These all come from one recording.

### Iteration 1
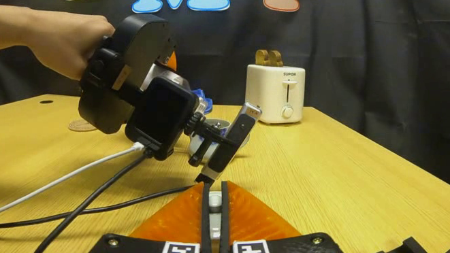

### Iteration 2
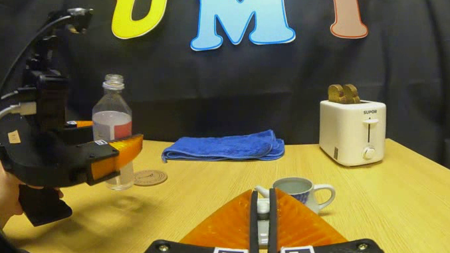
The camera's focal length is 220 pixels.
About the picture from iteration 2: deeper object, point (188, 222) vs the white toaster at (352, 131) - the white toaster at (352, 131)
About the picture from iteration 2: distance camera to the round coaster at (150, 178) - 463 millimetres
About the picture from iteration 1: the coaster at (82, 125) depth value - 455 millimetres
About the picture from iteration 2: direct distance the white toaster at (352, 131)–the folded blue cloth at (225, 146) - 350 millimetres
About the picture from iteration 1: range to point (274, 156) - 387 millimetres
